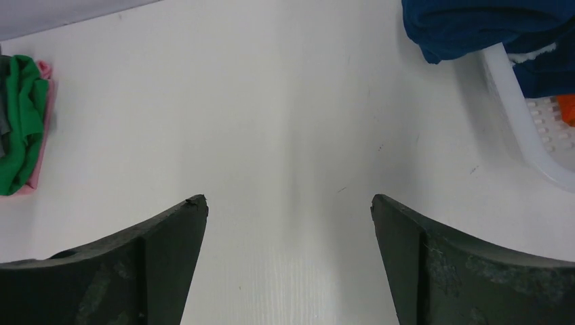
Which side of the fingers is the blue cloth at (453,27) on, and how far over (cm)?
right: 12.5
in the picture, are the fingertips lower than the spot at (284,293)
no
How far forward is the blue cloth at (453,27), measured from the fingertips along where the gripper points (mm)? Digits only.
141
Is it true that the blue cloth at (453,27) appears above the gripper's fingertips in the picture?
yes
